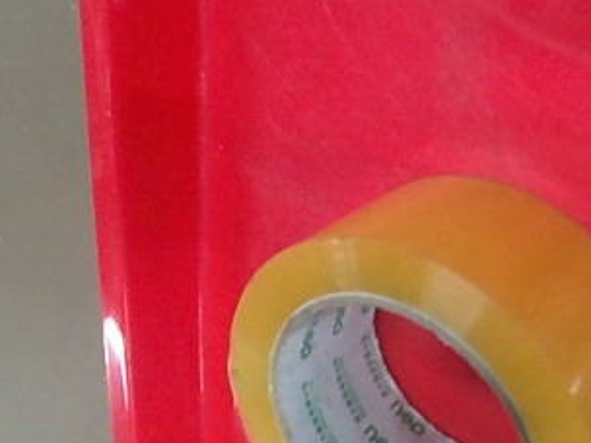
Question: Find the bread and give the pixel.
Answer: I can't spot any bread.

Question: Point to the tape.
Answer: (562, 294)

